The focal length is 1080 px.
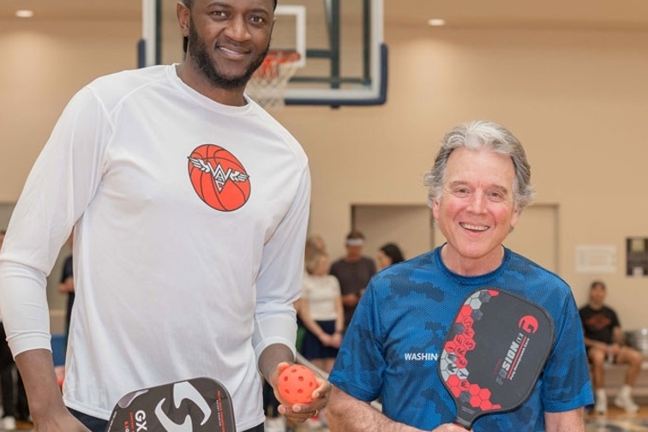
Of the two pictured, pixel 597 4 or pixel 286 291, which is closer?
pixel 286 291

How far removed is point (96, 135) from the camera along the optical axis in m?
2.37

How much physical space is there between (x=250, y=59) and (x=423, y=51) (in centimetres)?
1256

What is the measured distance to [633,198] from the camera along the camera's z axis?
15.1 metres

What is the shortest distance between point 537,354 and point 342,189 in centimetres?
1212

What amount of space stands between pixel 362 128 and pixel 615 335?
440 cm

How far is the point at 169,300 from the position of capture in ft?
7.81

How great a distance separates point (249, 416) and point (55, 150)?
752 millimetres

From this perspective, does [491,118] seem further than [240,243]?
Yes

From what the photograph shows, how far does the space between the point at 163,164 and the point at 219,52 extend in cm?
28

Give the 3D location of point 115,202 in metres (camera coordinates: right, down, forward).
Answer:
(-0.46, -0.03, 2.38)

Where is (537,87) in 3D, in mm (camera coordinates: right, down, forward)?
(2962, -1785, 14952)

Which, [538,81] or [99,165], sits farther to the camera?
[538,81]

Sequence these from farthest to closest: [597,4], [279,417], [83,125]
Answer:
[597,4]
[279,417]
[83,125]

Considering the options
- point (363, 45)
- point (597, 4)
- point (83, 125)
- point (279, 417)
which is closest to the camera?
point (83, 125)

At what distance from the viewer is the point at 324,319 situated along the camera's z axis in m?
11.9

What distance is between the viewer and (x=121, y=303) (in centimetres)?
237

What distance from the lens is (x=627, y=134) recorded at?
15.1 metres

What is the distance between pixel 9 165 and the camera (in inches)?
557

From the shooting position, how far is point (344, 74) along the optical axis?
855 cm

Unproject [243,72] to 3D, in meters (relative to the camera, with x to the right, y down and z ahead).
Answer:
(-0.18, -0.33, 2.47)

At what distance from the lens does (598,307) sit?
1437 centimetres

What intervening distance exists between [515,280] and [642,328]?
1304cm
